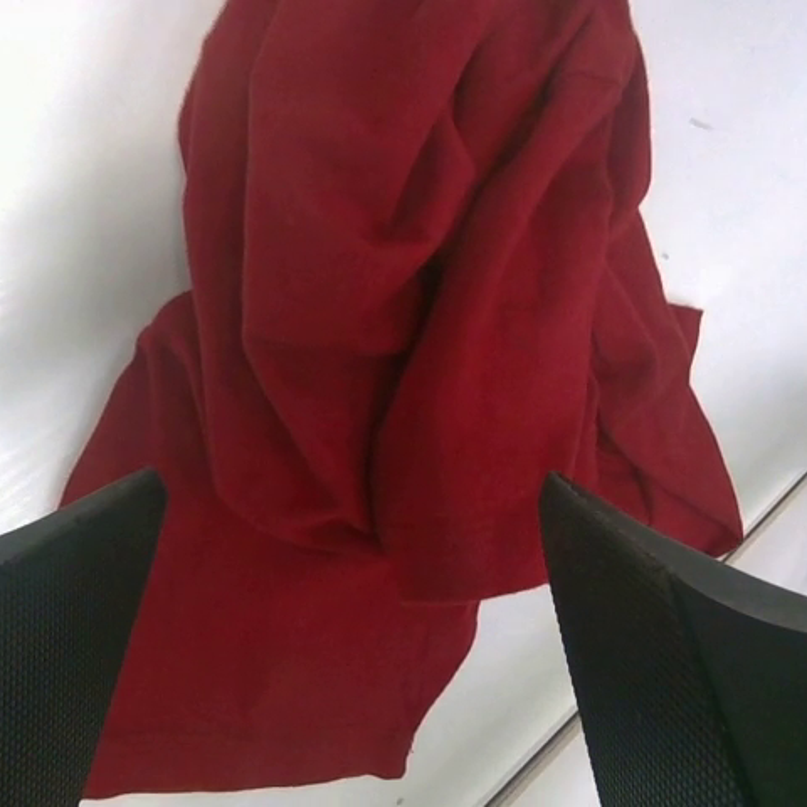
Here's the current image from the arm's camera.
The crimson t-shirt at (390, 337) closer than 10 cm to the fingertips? Yep
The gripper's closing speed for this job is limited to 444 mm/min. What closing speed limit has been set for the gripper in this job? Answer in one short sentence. The closing speed limit is 444 mm/min.
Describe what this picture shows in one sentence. A crumpled dark red piece of clothing or fabric lies on a white surface, with two black textured gripper fingers reaching in from the lower corners.
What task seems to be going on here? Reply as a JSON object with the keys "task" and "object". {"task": "handling a crumpled cloth item, possibly to pick it up or fold it", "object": "dark red fabric"}
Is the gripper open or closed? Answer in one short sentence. The gripper is open.
